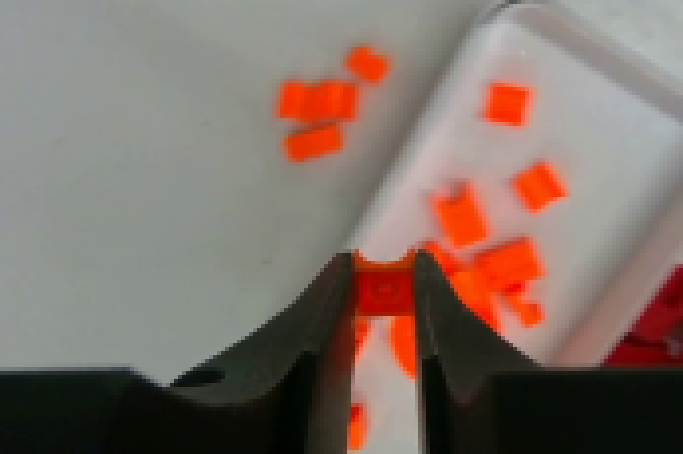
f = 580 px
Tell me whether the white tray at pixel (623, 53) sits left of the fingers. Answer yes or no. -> no
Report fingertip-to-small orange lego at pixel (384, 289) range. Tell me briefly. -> roughly 1.6 centimeters
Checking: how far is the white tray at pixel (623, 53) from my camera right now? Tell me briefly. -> 22.2 centimeters.
